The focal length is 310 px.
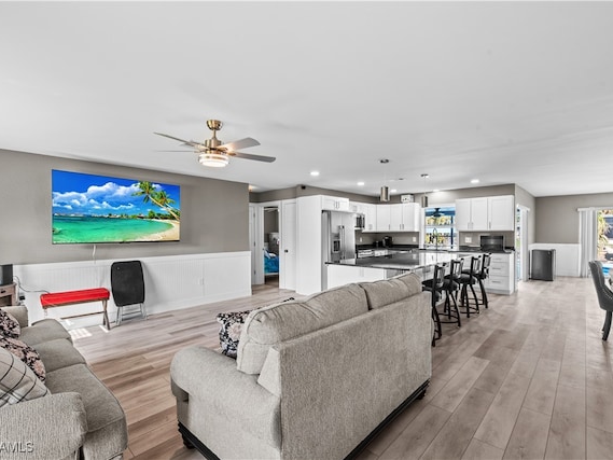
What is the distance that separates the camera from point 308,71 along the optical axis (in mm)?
2109

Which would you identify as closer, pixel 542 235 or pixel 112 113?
pixel 112 113

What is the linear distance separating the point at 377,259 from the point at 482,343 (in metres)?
2.01

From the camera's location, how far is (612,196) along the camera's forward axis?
8.37m

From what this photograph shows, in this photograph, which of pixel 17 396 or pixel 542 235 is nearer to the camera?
pixel 17 396

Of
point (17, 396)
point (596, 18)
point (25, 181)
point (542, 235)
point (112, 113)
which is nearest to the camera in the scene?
point (17, 396)

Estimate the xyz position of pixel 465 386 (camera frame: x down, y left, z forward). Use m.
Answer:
(1.32, -1.35, 2.67)

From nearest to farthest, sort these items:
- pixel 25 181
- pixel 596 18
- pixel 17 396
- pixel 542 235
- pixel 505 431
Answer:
1. pixel 17 396
2. pixel 596 18
3. pixel 505 431
4. pixel 25 181
5. pixel 542 235

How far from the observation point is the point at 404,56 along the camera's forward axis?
6.36 feet

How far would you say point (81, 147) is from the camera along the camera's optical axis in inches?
150

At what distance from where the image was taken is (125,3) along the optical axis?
148cm

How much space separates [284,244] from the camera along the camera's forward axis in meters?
7.29

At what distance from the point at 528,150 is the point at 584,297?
3.95 metres

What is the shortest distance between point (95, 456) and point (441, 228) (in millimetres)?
8289

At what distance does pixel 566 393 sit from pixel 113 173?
591cm

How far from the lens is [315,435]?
59.2 inches

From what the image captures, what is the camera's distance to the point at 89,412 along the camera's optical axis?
1445 mm

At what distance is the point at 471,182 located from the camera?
6.73 metres

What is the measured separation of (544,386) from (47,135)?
17.7 feet

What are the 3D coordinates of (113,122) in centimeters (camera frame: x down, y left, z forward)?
(-103, 185, 300)

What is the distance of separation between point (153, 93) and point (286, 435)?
8.03ft

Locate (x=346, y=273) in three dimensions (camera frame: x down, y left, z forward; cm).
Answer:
(67, -62, 486)

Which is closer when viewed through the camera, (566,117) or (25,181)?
(566,117)
